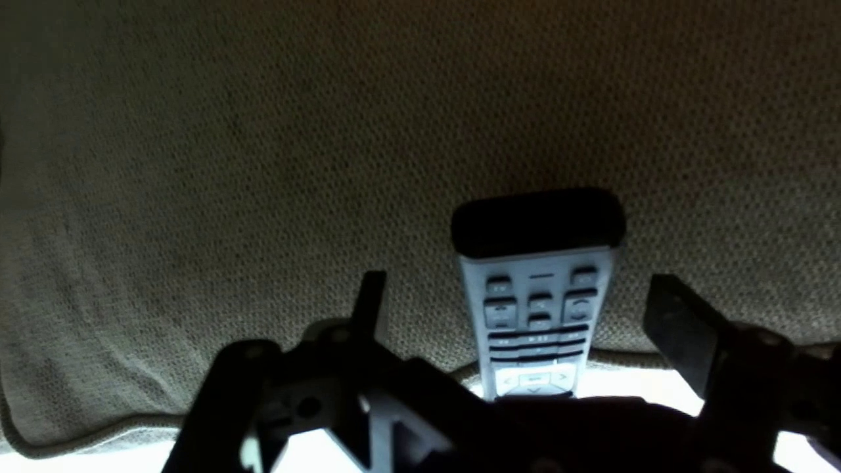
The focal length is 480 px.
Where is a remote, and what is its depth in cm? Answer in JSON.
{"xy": [535, 240], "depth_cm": 14.1}
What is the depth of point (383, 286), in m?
0.146
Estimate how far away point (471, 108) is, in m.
0.186
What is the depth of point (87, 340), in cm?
25.8
